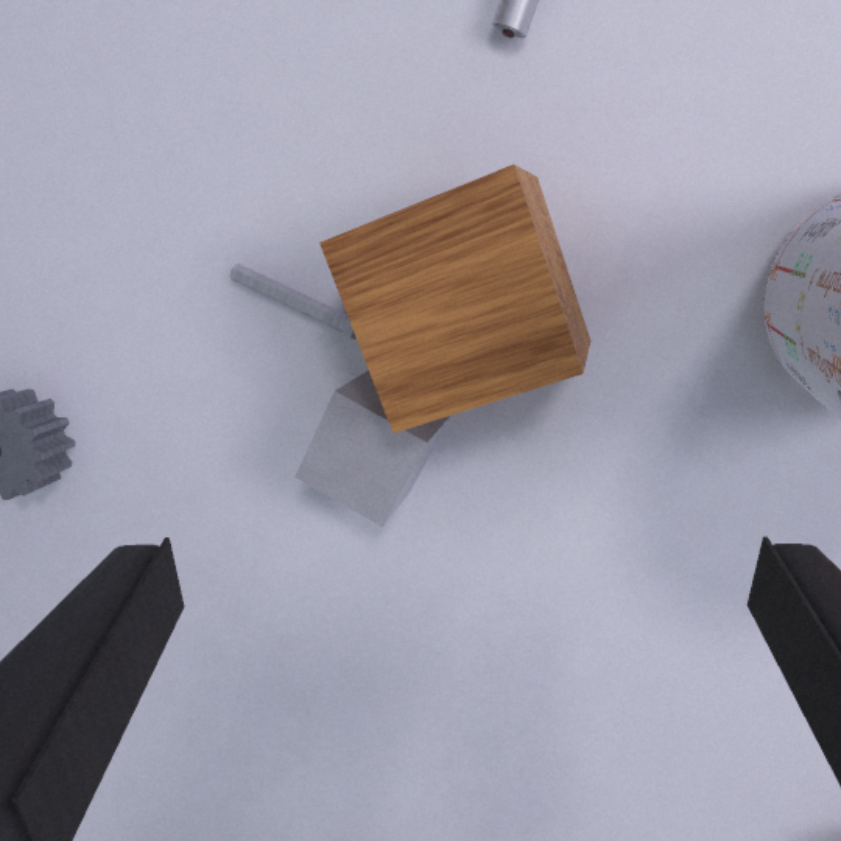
Looking at this frame, how far are the fingertips from the block seen at x=366, y=452? 133 mm
Q: in the gripper's frame, how should the end effector translate to align with the cube seen at x=461, y=299? left by 0 mm; up by 4 mm
Align with the gear seen at x=11, y=443: left or right? left
